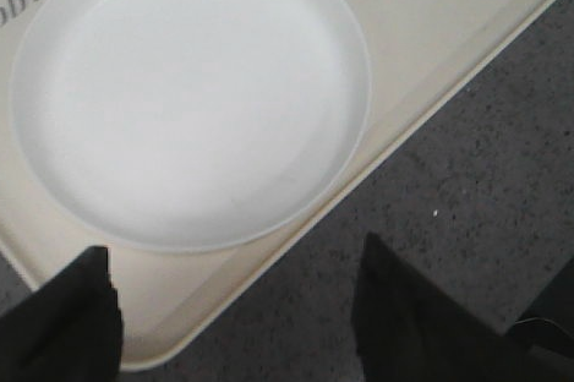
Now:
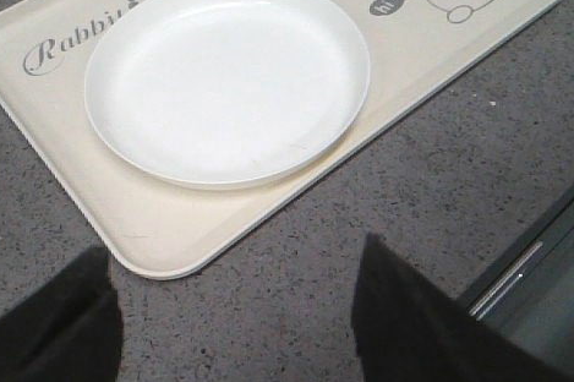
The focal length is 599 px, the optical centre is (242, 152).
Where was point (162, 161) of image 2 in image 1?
[120, 206]
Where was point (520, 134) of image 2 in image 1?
[549, 148]
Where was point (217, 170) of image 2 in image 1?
[189, 217]
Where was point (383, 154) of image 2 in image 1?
[387, 183]
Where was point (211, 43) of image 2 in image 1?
[167, 27]
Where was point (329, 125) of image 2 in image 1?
[323, 149]
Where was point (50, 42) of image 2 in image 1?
out of view
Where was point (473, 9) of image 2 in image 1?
out of view
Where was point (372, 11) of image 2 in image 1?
out of view
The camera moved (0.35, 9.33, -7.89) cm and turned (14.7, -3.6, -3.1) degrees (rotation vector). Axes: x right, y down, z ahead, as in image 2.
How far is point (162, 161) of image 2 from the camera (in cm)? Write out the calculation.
Match in image 1: (120, 206)
Lens distortion: small
Without the rotation = (120, 206) rotated by (-14.7, 3.6, 3.1) degrees = (146, 360)
Parallax in y = 360 − 161 = 199 px
Pixels from centre = 360 − 152 = 208 px
Depth = (focal length × move down − pixels from centre × move ahead) ÷ parallax = (599 × 9.33 − 208 × (-7.89)) ÷ 199 = (5588.67 − (-1641.12)) ÷ 199 = 7229.79 ÷ 199 = 36.3 cm
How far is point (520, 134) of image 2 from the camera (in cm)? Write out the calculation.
Match in image 1: (549, 148)
Lens distortion: small
Without the rotation = (549, 148) rotated by (-14.7, 3.6, 3.1) degrees = (606, 327)
Parallax in y = 327 − 134 = 193 px
Pixels from centre = 327 − 152 = 175 px
Depth = (focal length × move down − pixels from centre × move ahead) ÷ parallax = (599 × 9.33 − 175 × (-7.89)) ÷ 193 = (5588.67 − (-1380.75)) ÷ 193 = 6969.42 ÷ 193 = 36.1 cm
